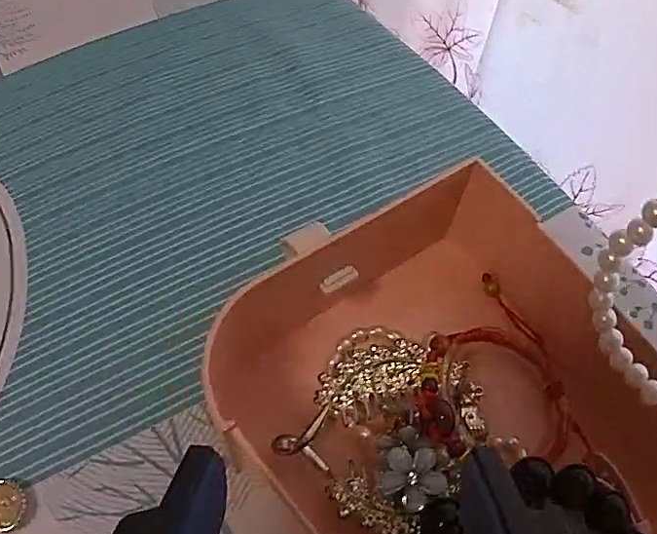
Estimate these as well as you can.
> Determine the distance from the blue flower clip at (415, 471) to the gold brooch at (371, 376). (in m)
0.044 metres
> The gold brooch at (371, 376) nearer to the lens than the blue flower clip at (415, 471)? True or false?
false
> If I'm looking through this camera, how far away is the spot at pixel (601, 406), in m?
0.209 metres
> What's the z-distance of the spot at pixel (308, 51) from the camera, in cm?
32.5 centimetres
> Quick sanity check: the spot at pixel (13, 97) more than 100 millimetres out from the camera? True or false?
true
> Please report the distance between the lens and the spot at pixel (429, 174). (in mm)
280 millimetres
